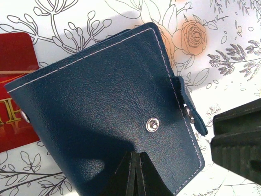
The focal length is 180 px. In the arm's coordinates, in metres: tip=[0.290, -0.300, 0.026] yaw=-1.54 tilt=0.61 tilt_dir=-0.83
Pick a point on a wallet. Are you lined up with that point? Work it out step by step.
Wallet: pixel (110, 110)
Spot straight below the gripper: (122, 150)
Gap right in the image ≈ -0.014 m
Gap up in the image ≈ 0.029 m
Image right, in the arm's axes = (cos(yaw), sin(yaw)) = (cos(-1.54), sin(-1.54)) = (0.031, -1.000)
Image up, in the arm's axes = (-sin(yaw), cos(yaw)) = (1.000, 0.031)
Move = gap right × image right + gap up × image up = -0.014 × (0.031, -1.000) + 0.029 × (1.000, 0.031) = (0.029, 0.015) m
Goal = tip + move = (0.290, -0.300) + (0.029, 0.015) = (0.319, -0.285) m
Length of the move = √(0.029² + 0.015²) = 0.033 m
Lined up (within 0.02 m)? 0.033 ≥ 0.02, so no
